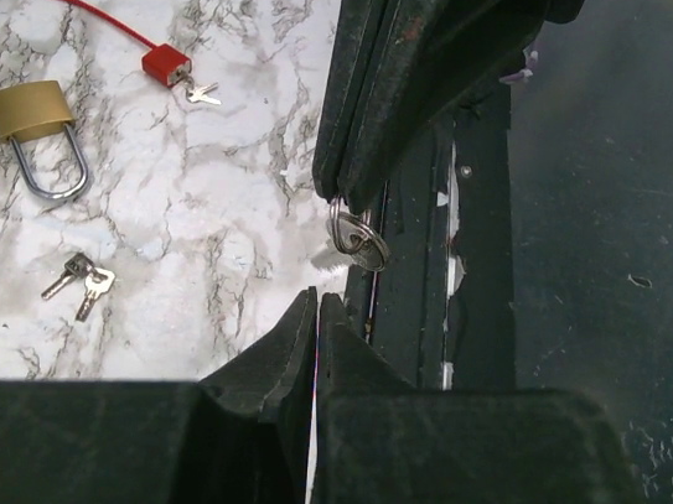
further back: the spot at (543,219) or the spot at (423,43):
spot at (543,219)
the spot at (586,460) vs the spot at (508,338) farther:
spot at (508,338)
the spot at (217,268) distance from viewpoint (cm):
39
